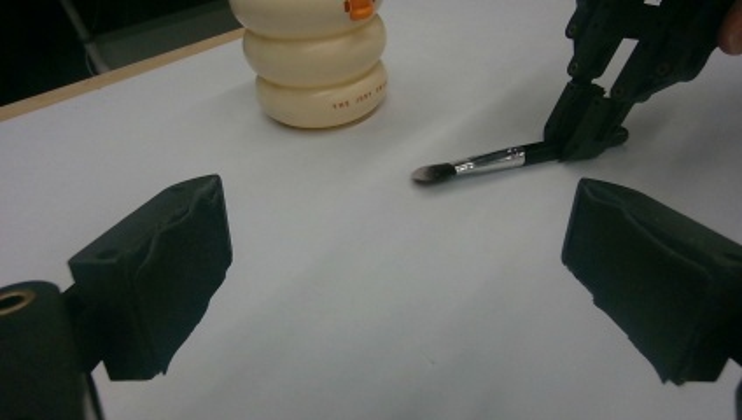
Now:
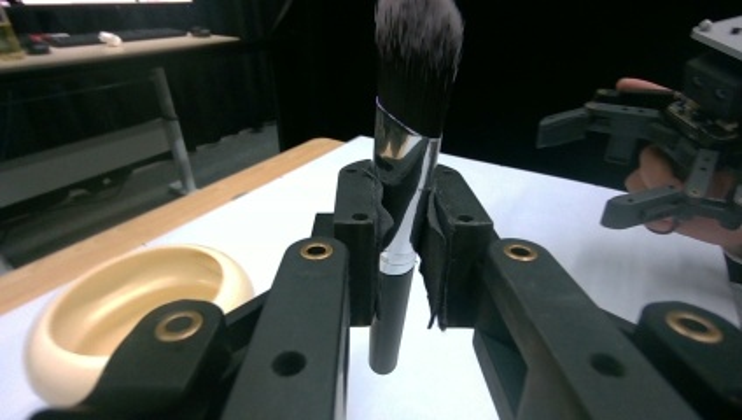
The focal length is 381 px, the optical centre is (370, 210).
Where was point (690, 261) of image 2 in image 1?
out of view
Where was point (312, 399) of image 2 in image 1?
on the gripper
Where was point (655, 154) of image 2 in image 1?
out of view
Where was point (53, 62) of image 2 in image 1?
out of view
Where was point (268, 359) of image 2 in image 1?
on the gripper
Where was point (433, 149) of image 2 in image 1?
moved
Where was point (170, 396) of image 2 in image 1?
on the gripper
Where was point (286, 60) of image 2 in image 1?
out of view
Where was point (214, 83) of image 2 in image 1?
out of view
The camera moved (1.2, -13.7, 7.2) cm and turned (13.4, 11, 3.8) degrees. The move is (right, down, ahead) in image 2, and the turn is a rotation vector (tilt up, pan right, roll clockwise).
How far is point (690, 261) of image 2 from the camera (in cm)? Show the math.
Same point in image 1: out of view, so can't triangulate
Depth by eye: about 37.6 cm
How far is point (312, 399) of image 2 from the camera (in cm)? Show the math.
Same point in image 1: it moves with the camera, so can't triangulate
Depth by eye: about 4.6 cm
